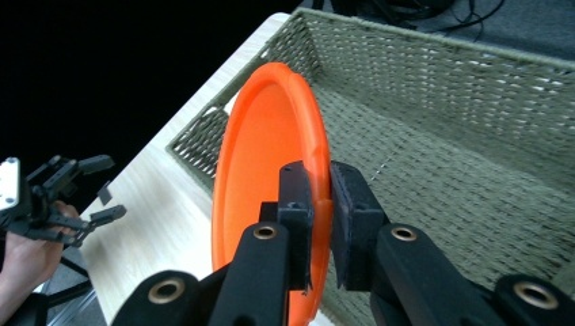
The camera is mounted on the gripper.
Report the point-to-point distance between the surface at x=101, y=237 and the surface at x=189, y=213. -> roughly 19.3 cm
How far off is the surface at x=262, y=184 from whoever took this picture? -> roughly 21.2 cm
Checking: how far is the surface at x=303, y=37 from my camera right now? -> roughly 42.2 cm
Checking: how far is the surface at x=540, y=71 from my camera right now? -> roughly 23.7 cm
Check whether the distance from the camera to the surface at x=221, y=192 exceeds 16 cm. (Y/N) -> Y
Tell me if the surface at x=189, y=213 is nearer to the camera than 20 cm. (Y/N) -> N
